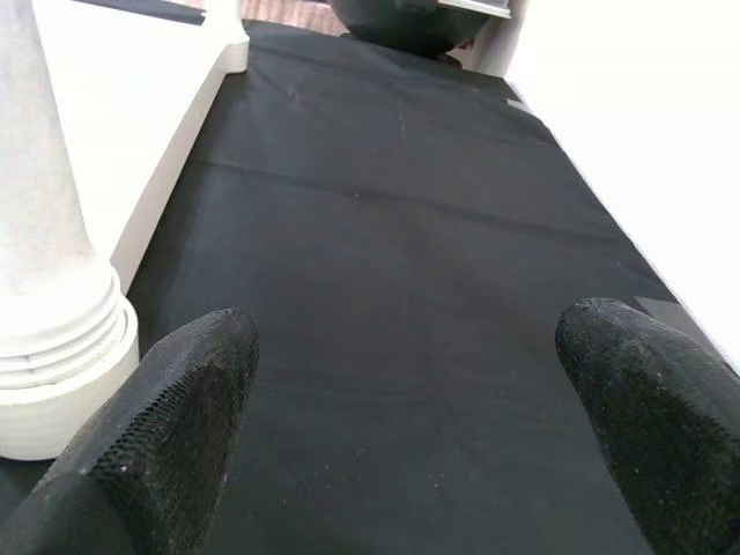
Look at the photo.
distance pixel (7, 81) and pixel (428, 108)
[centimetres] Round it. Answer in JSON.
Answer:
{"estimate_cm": 56}
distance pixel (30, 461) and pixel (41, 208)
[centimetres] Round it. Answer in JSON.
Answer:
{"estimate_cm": 10}
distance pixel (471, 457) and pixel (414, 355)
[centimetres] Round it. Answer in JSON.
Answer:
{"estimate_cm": 6}
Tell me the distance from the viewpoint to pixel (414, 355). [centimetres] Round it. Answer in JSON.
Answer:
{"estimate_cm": 25}
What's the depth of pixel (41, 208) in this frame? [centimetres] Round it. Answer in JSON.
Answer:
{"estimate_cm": 14}
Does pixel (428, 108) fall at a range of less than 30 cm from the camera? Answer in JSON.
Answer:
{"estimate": false}
